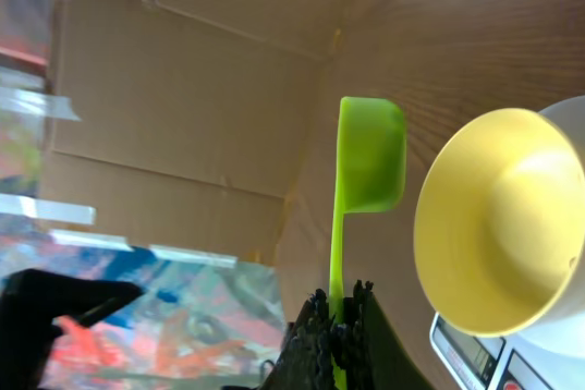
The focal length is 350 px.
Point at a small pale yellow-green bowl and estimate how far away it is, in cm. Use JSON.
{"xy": [521, 230], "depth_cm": 20.2}
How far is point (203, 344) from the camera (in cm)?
108.8
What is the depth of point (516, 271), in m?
0.200
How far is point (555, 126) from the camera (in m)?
0.153
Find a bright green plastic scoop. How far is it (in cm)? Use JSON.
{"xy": [370, 157], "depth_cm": 11.7}
